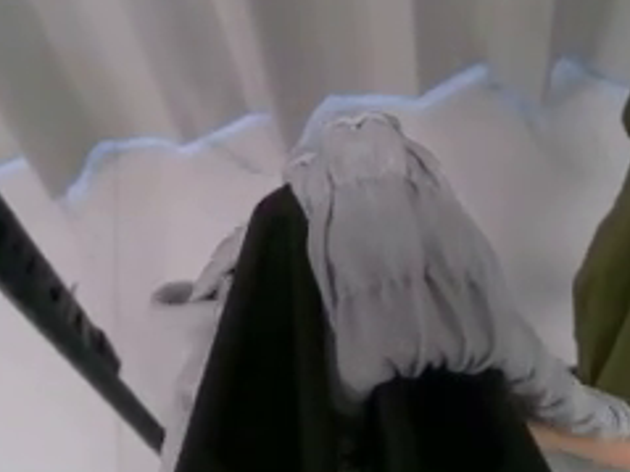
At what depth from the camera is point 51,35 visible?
4.324 ft

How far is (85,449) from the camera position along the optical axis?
1268mm

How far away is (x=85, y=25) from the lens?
51.20 inches

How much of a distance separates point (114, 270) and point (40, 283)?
31.70 inches

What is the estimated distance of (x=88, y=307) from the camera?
1397 millimetres

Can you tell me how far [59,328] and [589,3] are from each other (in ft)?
3.36

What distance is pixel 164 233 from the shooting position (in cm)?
145.8

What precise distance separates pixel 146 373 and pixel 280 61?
542 mm

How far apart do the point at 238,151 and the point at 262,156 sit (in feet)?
0.16

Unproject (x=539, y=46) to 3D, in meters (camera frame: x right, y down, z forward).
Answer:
(0.351, -0.300, 1.372)

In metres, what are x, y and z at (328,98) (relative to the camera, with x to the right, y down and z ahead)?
(0.021, -0.241, 1.507)

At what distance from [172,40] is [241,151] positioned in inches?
10.34

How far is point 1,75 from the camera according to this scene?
1.29 metres

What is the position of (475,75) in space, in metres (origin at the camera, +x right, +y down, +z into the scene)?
(0.283, -0.286, 1.537)

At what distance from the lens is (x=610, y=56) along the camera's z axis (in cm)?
145.4

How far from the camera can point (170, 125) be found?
1.51 metres

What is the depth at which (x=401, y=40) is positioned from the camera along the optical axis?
1416 millimetres
